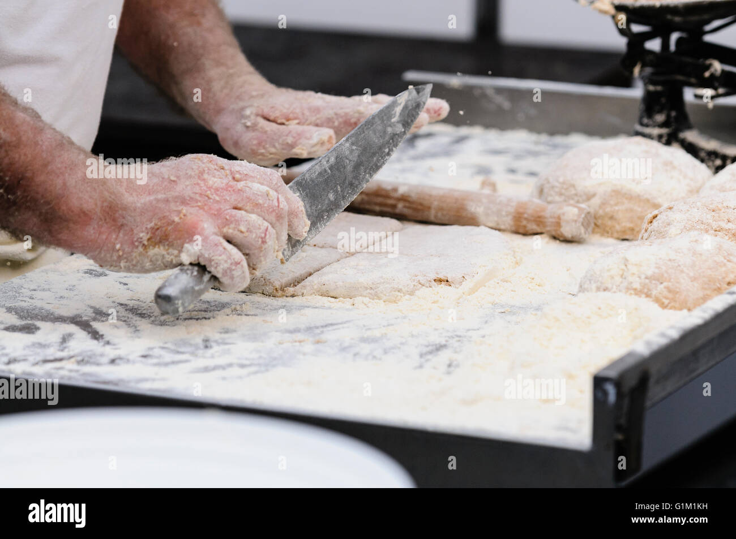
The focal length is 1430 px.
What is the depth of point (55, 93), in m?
1.257
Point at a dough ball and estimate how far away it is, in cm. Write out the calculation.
Pixel: (622, 181)
Opposite edges: (534, 188), (710, 175)
Apparent size = sqrt((710 - 534)^2 + (188 - 175)^2) = 176 px
Real size ≈ 15.9 cm
Distance = focal length * real size / apparent size = 1430 * 15.9 / 176 = 129.2 cm
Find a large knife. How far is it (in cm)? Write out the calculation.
Pixel: (320, 188)
Opposite edges: (161, 311), (431, 89)
Apparent size = sqrt((431 - 161)^2 + (311 - 89)^2) = 350 px
Real size ≈ 27.8 cm
Distance = focal length * real size / apparent size = 1430 * 27.8 / 350 = 113.6 cm
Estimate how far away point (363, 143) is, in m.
1.152
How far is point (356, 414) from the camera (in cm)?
92.3
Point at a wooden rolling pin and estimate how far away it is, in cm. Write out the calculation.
Pixel: (473, 208)
Opposite edges: (285, 179), (591, 223)
Apparent size = sqrt((591 - 285)^2 + (223 - 179)^2) = 309 px
Real size ≈ 27.7 cm
Distance = focal length * real size / apparent size = 1430 * 27.7 / 309 = 128.2 cm
